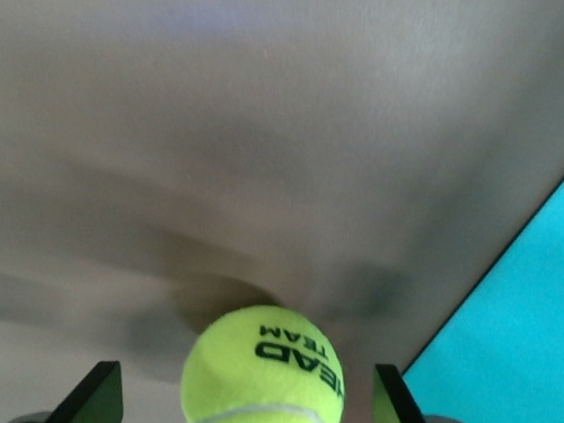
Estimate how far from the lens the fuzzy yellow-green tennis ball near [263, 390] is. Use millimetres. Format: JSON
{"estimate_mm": 130}
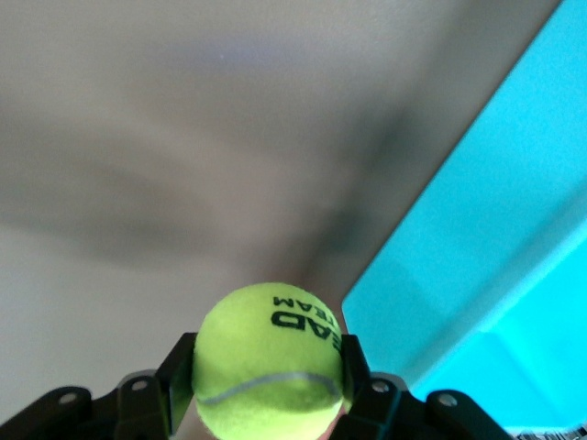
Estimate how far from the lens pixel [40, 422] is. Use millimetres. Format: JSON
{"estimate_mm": 95}
